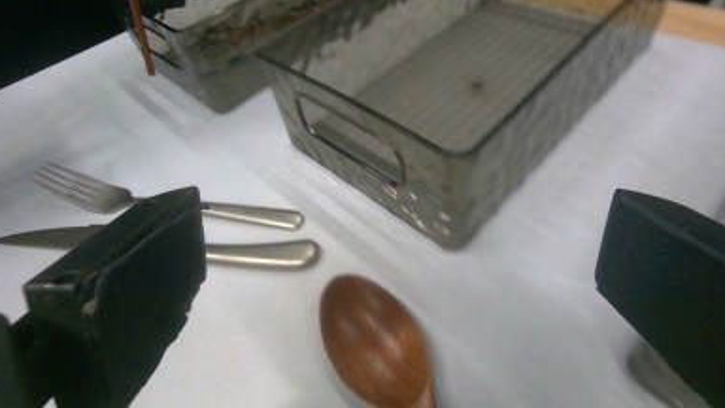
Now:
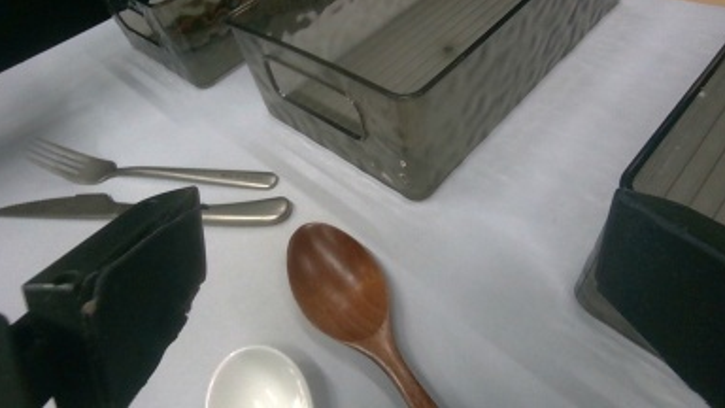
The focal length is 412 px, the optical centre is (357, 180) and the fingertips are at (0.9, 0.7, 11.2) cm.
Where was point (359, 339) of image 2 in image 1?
[398, 406]
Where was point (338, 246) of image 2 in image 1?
[374, 302]
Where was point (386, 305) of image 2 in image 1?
[426, 369]
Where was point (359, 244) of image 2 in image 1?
[395, 300]
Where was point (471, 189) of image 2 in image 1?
[508, 241]
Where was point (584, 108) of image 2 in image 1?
[621, 157]
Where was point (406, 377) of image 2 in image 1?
out of view
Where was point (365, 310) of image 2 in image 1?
[404, 374]
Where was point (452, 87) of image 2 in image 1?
[500, 142]
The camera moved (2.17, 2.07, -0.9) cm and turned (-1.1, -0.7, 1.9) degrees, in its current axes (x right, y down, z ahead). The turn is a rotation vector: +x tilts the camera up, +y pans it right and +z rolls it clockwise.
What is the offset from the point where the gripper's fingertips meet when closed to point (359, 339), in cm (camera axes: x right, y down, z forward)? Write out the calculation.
Match in image 1: (398, 406)
Lens distortion: small
Without the rotation = (398, 406) rotated by (1.1, 0.7, -1.9) degrees = (410, 395)
Shift in y = 395 − 339 = 56 px
Pixels from centre = 395 − 180 = 215 px
Depth = (focal length × move down − pixels from centre × move ahead) ÷ shift = (412 × 2.07 − 215 × (-0.9)) ÷ 56 = (852.84 − (-193.5)) ÷ 56 = 1046.34 ÷ 56 = 18.7 cm
Right of the camera = (x − centre x) × depth ÷ focal length = (359 − 357) × 18.7 ÷ 412 = 0.1 cm
Down from the camera = (y − centre y) × depth ÷ focal length = (339 − 180) × 18.7 ÷ 412 = 7.2 cm
From the fingertips = (right, down, depth) − fingertips = (0.1, 7.2, 18.7) − (0.9, 0.7, 11.2) = (-0.8, 6.5, 7.5) cm
Would closing now pinch that exact spot? no
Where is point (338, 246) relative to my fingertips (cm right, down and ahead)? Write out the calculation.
Match in image 1: (374, 302)
Lens distortion: small
Without the rotation = (374, 302) rotated by (1.1, 0.7, -1.9) degrees = (383, 293)
Shift in y = 293 − 246 = 47 px
Pixels from centre = 293 − 180 = 113 px
Depth = (focal length × move down − pixels from centre × move ahead) ÷ shift = (412 × 2.07 − 113 × (-0.9)) ÷ 47 = (852.84 − (-101.7)) ÷ 47 = 954.54 ÷ 47 = 20.3 cm
Right of the camera = (x − centre x) × depth ÷ focal length = (338 − 357) × 20.3 ÷ 412 = -0.9 cm
Down from the camera = (y − centre y) × depth ÷ focal length = (246 − 180) × 20.3 ÷ 412 = 3.3 cm
From the fingertips = (right, down, depth) − fingertips = (-0.9, 3.3, 20.3) − (0.9, 0.7, 11.2) = (-1.8, 2.6, 9.1) cm
Would closing now pinch that exact spot? no
